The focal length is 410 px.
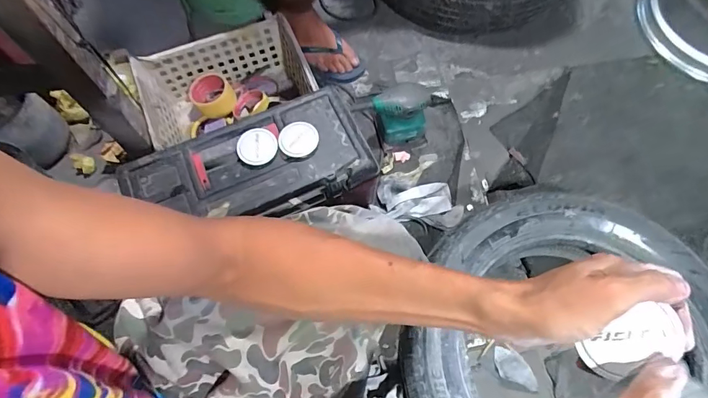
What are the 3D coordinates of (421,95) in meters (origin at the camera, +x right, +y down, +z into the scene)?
(0.140, -0.212, 0.836)

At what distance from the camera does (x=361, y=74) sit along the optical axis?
100.6cm

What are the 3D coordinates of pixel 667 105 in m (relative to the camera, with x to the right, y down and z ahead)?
(0.738, -0.220, 0.941)

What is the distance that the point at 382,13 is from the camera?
1084mm

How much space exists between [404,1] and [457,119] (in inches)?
13.41

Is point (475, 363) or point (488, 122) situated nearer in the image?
point (475, 363)

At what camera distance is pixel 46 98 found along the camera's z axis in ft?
3.06

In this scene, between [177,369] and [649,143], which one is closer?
[177,369]

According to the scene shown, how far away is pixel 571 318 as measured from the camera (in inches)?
10.20

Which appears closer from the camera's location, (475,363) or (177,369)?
(177,369)

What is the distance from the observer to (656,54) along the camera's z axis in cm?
103.7

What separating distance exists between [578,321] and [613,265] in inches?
2.14

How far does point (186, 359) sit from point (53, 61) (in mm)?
484

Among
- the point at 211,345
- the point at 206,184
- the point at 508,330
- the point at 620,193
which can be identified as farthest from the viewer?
the point at 620,193

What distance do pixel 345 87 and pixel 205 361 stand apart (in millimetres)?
756

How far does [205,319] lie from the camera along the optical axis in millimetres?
395

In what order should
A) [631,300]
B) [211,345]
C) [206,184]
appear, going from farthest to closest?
[206,184]
[211,345]
[631,300]

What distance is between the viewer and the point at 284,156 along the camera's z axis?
0.70m

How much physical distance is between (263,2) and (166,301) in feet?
2.76

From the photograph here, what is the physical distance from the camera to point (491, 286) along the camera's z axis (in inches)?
11.50

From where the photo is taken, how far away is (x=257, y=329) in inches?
15.18

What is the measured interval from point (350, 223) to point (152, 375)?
0.26 metres

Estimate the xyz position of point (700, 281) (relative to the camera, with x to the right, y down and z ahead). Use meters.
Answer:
(0.560, 0.134, 0.640)
